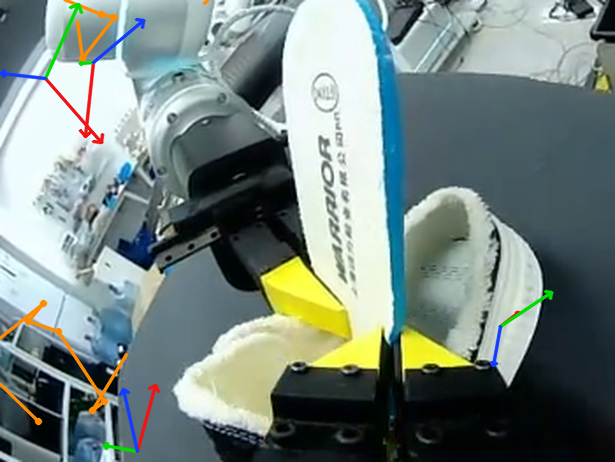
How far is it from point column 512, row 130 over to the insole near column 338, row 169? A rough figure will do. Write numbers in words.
one hundred sixty-nine millimetres
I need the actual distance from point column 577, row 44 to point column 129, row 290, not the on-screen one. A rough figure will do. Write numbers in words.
three thousand seven hundred eighty-five millimetres
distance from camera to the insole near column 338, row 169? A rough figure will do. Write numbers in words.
one hundred five millimetres
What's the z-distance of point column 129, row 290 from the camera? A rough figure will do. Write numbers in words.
three thousand two hundred forty-five millimetres
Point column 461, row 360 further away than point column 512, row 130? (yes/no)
no
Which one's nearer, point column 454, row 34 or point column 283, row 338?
point column 283, row 338
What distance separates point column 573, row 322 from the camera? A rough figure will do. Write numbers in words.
one hundred thirty-two millimetres
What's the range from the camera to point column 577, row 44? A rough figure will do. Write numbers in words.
one thousand sixty-six millimetres
